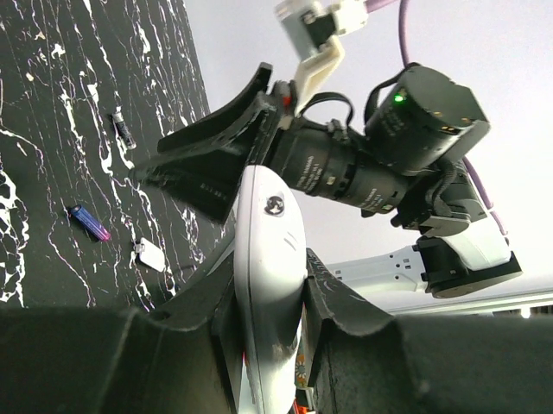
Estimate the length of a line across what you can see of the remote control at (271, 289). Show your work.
Actual size: about 1.9 cm
Endpoints: (235, 289), (302, 289)
Apparent size = 302 - 235 = 67 px
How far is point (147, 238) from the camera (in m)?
0.399
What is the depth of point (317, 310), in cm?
7.9
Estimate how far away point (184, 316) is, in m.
0.072
